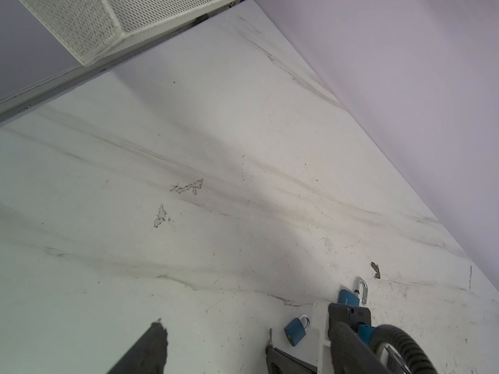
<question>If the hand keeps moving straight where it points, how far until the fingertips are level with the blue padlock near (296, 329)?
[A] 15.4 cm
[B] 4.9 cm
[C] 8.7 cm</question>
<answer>A</answer>
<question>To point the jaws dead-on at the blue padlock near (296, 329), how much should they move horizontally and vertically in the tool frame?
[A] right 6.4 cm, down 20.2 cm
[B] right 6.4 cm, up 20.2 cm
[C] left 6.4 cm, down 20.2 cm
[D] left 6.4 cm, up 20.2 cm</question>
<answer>A</answer>
